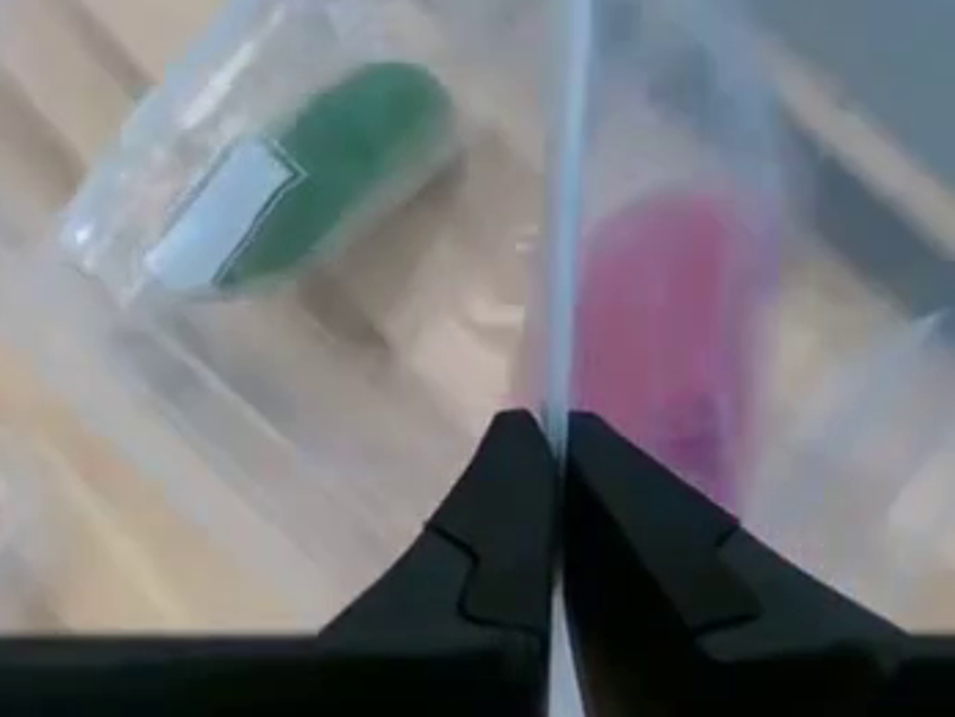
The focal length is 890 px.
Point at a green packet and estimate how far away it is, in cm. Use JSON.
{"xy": [322, 163], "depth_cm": 35.6}
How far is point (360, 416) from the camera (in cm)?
33.4
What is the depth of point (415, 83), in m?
0.36
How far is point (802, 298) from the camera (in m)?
0.33
